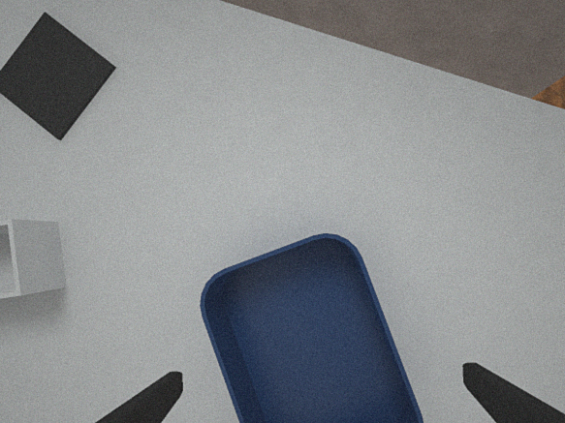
the tile vertical misalignment, end effector frame: Up 19.3 centimetres
measured fingertip distance to pixel (x=88, y=231): 26.1 centimetres
wrist-cam end effector alignment to pixel (x=179, y=230): Left 12.1 centimetres, then up 5.5 centimetres
sideways and up-down end effector shift to pixel (x=411, y=139): Right 7.9 centimetres, then up 13.2 centimetres
